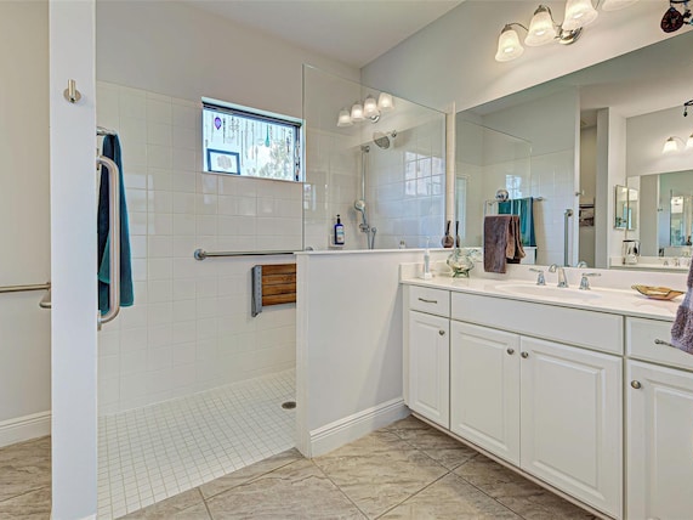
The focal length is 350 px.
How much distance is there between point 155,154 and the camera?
2312 mm

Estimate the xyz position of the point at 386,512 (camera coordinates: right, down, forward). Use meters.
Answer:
(0.16, 1.03, 1.42)

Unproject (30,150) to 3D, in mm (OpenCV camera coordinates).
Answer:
(-1695, -589, 1833)

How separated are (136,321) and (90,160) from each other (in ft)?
4.53

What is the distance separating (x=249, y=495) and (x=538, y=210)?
2.08m

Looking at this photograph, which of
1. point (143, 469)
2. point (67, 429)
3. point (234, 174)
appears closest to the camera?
point (67, 429)

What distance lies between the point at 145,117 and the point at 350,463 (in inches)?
95.6

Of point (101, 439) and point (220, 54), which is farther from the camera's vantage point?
point (220, 54)

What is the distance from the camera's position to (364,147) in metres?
2.34

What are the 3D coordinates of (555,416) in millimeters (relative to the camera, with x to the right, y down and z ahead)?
(826, 619, 1398)

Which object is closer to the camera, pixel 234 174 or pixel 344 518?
pixel 344 518

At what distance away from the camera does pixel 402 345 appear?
84.3 inches

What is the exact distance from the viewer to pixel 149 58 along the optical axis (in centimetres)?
227

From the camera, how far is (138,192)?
88.7 inches

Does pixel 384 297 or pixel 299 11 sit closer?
pixel 384 297

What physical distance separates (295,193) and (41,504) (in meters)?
2.35

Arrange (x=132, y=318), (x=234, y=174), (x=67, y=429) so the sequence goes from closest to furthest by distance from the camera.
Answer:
(x=67, y=429) → (x=132, y=318) → (x=234, y=174)

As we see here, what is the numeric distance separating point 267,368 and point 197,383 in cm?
56

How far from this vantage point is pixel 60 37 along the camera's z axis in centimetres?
115

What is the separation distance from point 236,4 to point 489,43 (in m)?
1.72

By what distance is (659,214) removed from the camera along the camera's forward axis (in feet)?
5.23

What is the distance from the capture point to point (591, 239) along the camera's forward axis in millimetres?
1812

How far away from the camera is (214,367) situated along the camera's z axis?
2.59 meters
